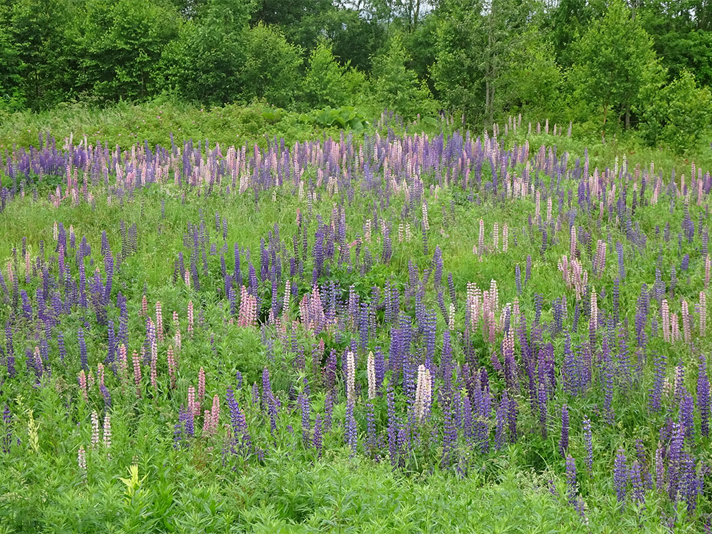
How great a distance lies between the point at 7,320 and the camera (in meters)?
6.28

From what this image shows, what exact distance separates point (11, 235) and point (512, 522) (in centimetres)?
751

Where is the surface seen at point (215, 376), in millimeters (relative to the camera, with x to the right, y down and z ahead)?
(-1033, 805, 5413)

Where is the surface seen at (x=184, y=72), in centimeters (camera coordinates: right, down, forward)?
(-569, -646, 2451)

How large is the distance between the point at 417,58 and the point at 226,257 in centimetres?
3242

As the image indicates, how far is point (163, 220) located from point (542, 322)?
5.09 metres

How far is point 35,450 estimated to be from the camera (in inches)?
160

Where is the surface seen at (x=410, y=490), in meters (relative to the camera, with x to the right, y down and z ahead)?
(0.27, 1.13, 3.71)

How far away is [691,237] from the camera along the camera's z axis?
29.3 ft

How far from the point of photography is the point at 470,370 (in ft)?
18.5

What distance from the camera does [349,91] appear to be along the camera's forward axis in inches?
1131

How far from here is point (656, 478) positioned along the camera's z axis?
13.8ft

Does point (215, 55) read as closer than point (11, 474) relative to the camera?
No

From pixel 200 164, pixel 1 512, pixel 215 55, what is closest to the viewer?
pixel 1 512

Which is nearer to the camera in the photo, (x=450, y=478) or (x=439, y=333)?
(x=450, y=478)

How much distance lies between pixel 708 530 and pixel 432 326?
2447mm

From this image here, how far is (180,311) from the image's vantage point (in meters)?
6.68

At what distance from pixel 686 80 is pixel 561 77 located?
3911 mm

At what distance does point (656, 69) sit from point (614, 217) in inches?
401

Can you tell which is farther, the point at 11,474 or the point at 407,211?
the point at 407,211

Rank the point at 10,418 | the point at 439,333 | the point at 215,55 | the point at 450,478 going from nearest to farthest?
the point at 450,478 → the point at 10,418 → the point at 439,333 → the point at 215,55

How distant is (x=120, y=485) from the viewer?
368 centimetres

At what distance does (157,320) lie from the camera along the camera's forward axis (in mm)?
6131
